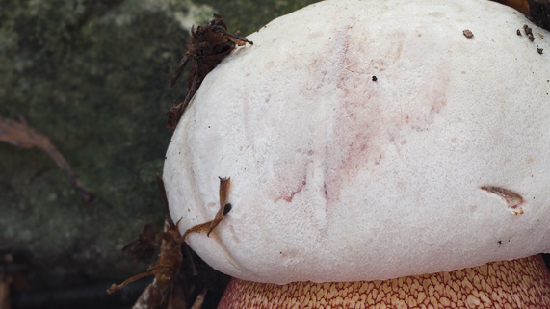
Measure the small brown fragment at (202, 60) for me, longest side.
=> About 29 millimetres
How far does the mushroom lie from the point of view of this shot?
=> About 191 millimetres
